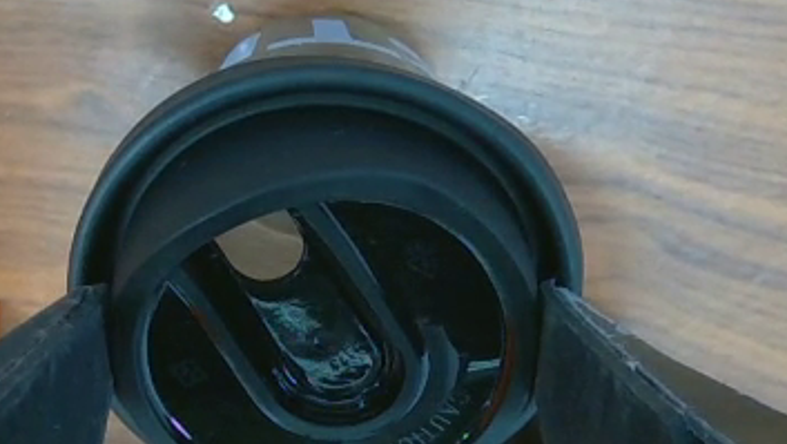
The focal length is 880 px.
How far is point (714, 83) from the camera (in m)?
0.239
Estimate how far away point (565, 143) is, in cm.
24.6
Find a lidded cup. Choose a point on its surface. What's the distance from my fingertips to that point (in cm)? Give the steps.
Where the fingertips would meet: at (324, 300), depth ≈ 14.9 cm
Lidded cup: at (270, 170), depth ≈ 13.2 cm
Ahead = object depth - fingertip depth = 13.2 - 14.9 = -1.7 cm
Right of the fingertips ≈ -0.8 cm
Down from the fingertips ≈ -2.1 cm
Distance = √(ahead² + right² + down²) = √((-1.7)² + (-0.8)² + (-2.1)²) = 2.8 cm
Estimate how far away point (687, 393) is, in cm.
9.7
